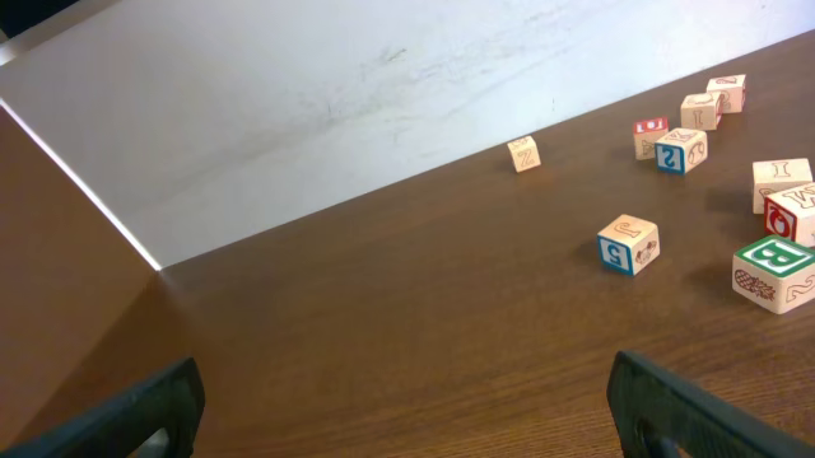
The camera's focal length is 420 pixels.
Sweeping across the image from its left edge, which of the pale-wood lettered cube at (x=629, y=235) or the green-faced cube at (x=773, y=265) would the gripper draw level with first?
The pale-wood lettered cube
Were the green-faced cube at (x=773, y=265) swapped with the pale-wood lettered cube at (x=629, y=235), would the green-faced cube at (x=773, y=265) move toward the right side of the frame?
No
